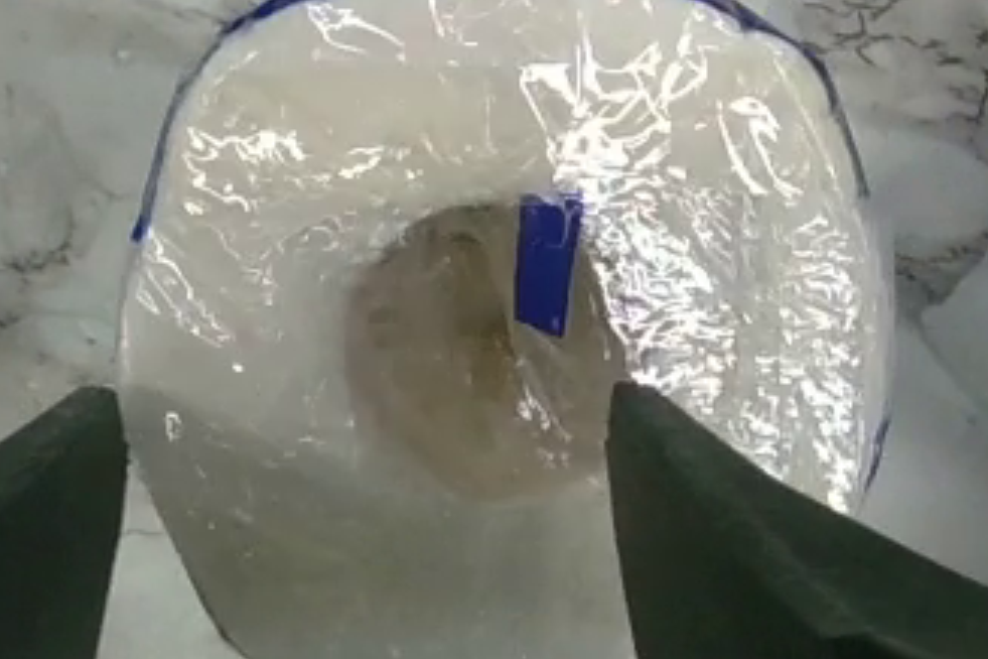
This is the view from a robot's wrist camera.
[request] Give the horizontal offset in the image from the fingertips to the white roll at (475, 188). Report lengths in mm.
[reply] The side-to-side move that centers the gripper on the white roll at (475, 188) is 14 mm right.
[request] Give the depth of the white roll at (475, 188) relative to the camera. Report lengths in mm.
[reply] In camera coordinates, the white roll at (475, 188) has a depth of 150 mm.
